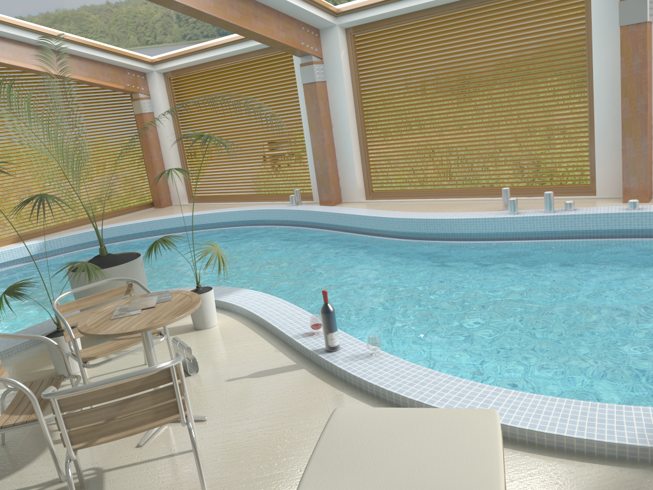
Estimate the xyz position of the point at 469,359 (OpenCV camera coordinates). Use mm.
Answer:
(1075, 864, 4267)

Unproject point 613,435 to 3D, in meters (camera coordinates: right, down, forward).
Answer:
(1.32, 0.88, 2.60)

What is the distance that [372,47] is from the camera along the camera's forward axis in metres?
9.80

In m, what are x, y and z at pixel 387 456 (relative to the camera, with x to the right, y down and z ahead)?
(0.22, 0.78, 2.08)

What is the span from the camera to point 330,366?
12.4 ft

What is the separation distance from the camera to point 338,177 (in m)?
10.4

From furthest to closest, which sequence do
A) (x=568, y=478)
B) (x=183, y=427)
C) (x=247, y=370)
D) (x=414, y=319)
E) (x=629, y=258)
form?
1. (x=629, y=258)
2. (x=414, y=319)
3. (x=247, y=370)
4. (x=183, y=427)
5. (x=568, y=478)

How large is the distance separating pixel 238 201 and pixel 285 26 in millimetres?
4418

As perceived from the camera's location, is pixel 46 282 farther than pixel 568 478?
Yes

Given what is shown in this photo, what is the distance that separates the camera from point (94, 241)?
1103 centimetres

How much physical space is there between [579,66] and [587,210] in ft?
7.66

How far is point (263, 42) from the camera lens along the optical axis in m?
9.03

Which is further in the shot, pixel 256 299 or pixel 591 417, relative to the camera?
pixel 256 299

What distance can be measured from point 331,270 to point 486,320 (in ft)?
8.47

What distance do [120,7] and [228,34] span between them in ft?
10.7

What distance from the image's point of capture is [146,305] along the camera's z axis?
11.1 ft

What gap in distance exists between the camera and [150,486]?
9.33ft

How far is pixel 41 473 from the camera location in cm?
310

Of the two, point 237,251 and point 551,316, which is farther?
point 237,251

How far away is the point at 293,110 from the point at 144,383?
928 centimetres

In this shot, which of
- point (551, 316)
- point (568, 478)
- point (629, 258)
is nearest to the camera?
point (568, 478)

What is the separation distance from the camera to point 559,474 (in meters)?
2.52

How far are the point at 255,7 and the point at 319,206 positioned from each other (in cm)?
338
